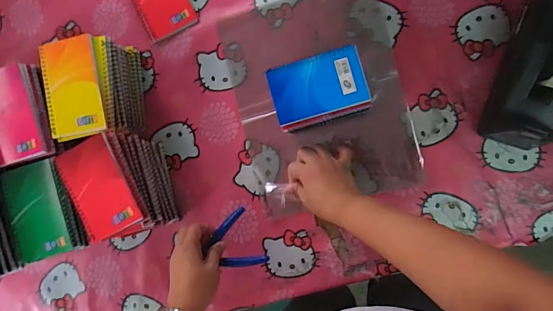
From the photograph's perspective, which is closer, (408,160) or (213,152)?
(408,160)

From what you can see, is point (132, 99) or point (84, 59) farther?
point (132, 99)

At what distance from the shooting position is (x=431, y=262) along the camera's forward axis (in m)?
0.378

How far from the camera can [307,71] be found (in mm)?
507

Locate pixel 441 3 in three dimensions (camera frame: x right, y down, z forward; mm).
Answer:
(248, -228, 529)

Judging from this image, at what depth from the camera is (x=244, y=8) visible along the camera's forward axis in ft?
1.891

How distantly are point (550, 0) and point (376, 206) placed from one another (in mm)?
331

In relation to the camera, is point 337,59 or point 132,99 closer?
point 337,59

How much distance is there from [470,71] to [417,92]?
83 mm

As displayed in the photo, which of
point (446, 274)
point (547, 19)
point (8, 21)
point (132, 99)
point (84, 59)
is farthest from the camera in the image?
point (8, 21)

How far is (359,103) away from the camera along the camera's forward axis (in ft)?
1.630

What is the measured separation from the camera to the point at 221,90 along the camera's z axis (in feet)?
1.935

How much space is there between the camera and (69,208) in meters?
0.525

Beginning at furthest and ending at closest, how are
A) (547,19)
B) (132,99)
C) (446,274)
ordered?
(132,99) → (547,19) → (446,274)

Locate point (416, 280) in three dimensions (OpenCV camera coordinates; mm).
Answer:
(155, 138, 396)

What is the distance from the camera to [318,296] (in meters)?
0.828

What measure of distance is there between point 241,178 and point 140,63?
0.252m

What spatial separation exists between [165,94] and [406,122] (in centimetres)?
38.4

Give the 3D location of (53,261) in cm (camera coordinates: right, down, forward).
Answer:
(-37.7, 17.9, 64.0)

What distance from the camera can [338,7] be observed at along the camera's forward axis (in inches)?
21.66

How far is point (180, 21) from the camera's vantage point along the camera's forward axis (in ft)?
1.931

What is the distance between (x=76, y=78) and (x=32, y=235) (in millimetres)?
231

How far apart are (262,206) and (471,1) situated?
44.1cm
